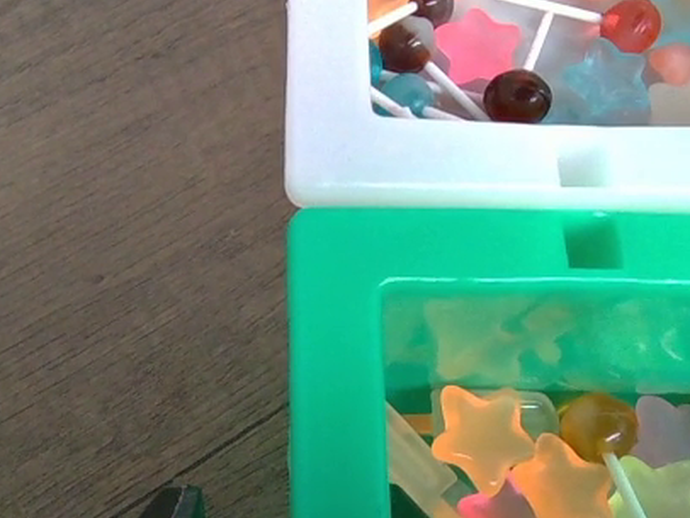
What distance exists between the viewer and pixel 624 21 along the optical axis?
17.7 cm

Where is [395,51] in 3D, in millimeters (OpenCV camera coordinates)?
(12, -50, 165)

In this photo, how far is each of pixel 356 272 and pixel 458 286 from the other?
12 millimetres

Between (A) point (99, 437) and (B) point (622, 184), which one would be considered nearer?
(B) point (622, 184)

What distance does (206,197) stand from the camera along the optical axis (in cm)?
15.9

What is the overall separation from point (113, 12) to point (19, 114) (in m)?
0.038

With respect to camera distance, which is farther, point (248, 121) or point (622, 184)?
point (248, 121)

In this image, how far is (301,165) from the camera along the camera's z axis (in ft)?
0.264

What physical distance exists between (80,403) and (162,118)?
7.2 cm

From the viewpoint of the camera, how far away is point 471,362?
0.394 feet

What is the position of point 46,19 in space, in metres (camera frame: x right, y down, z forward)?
(-0.078, -0.063, 0.169)

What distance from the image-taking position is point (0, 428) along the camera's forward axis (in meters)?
0.135

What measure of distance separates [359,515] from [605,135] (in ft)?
0.177

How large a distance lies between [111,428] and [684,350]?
0.111 metres

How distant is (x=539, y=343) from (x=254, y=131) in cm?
9.2

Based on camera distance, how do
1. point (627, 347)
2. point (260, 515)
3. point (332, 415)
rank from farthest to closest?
1. point (260, 515)
2. point (627, 347)
3. point (332, 415)

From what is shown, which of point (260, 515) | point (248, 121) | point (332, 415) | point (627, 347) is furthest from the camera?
point (248, 121)

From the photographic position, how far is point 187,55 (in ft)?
0.562

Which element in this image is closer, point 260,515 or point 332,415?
point 332,415

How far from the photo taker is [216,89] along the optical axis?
169 millimetres

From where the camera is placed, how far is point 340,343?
7.5 centimetres

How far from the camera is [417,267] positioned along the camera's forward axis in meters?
0.078

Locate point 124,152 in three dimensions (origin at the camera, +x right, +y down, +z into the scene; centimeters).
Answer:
(-5.4, -2.6, 16.0)
